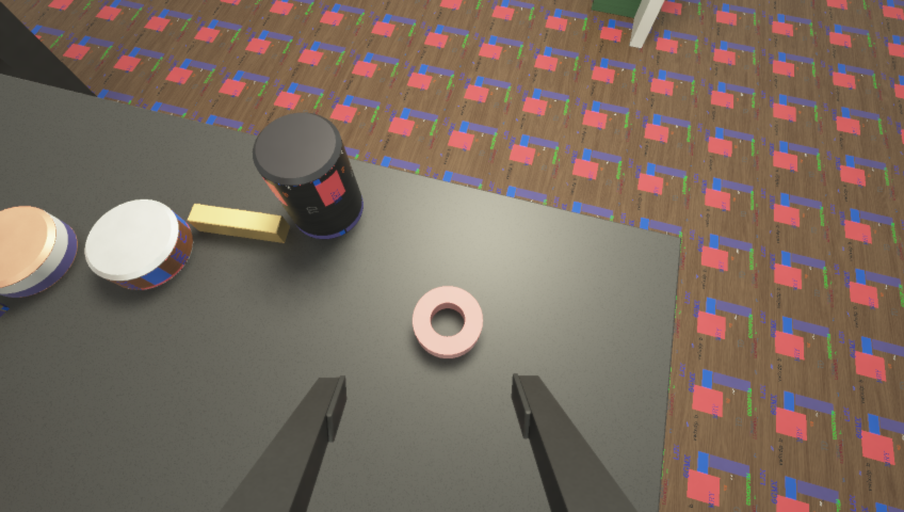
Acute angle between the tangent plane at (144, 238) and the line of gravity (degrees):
90 degrees
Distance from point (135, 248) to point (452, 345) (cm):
30.7 cm
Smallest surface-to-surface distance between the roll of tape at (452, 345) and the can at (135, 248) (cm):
23.5 cm
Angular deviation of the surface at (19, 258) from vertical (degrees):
90 degrees
